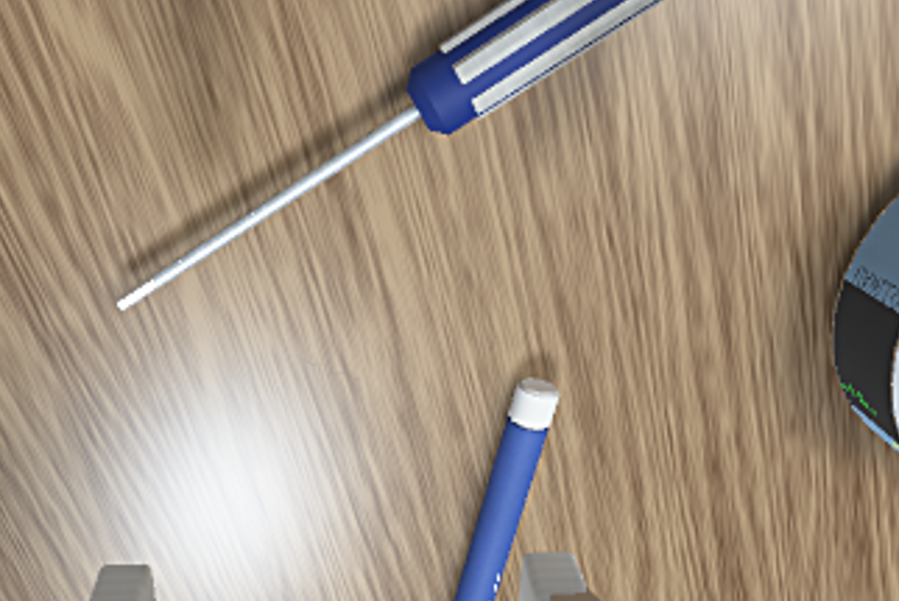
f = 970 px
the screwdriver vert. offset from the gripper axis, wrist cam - up by 7.8 centimetres
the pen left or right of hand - right
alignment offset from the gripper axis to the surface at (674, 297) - right by 8.2 centimetres and up by 2.2 centimetres
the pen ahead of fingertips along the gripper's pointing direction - 7.8 centimetres
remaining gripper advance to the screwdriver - 7.0 centimetres
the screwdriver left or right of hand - right
